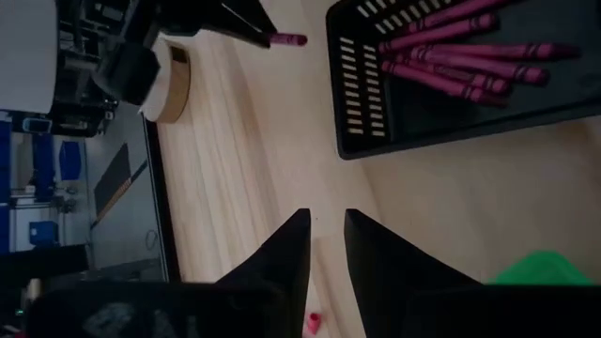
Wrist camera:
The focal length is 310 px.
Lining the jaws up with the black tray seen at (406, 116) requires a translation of 6.8 centimeters to the right and 1.6 centimeters up.
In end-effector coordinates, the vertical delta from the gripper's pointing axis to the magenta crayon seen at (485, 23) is 7.9 centimeters up.
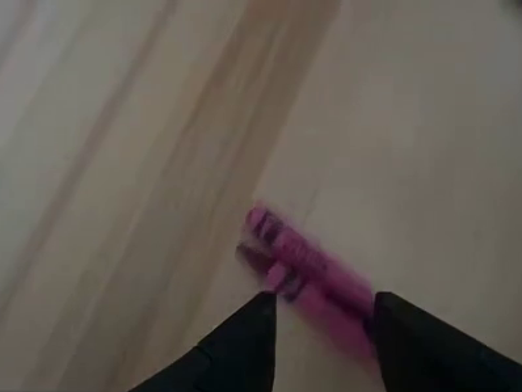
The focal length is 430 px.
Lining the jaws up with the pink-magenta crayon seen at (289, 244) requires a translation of 1.0 centimeters to the left and 1.1 centimeters up.
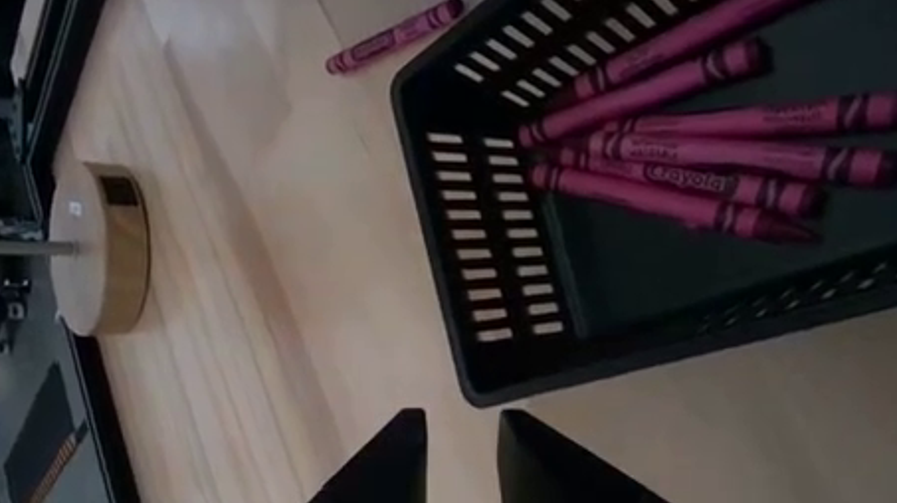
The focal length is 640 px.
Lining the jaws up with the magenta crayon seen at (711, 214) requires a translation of 7.8 centimeters to the right and 2.3 centimeters up.
